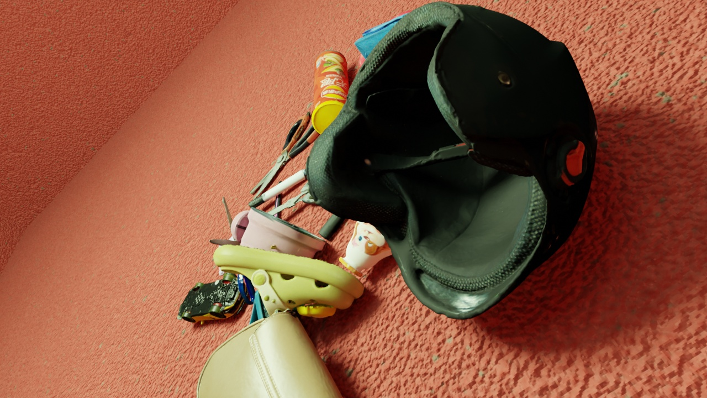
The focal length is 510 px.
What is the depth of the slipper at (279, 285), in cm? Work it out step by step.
Edge pixels: (213, 262), (364, 288)
Real size parallel to the image plane: about 18.7 cm
Size in pixels = sqrt((364 - 213)^2 + (288 - 262)^2) = 153 px
Depth = focal length * real size / size in pixels = 510 * 18.7 / 153 = 62.3 cm
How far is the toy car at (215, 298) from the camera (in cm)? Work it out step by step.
Edge pixels: (177, 318), (242, 297)
Real size parallel to the image plane: about 11.2 cm
Size in pixels = sqrt((242 - 177)^2 + (318 - 297)^2) = 68 px
Depth = focal length * real size / size in pixels = 510 * 11.2 / 68 = 84.0 cm
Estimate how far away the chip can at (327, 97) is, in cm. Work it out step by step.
Edge pixels: (328, 50), (321, 133)
Real size parallel to the image plane: about 15.9 cm
Size in pixels = sqrt((328 - 321)^2 + (133 - 50)^2) = 83 px
Depth = focal length * real size / size in pixels = 510 * 15.9 / 83 = 97.7 cm
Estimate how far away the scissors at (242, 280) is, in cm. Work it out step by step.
Edge pixels: (222, 198), (252, 304)
Real size parallel to the image plane: about 17.0 cm
Size in pixels = sqrt((252 - 222)^2 + (304 - 198)^2) = 110 px
Depth = focal length * real size / size in pixels = 510 * 17.0 / 110 = 78.8 cm
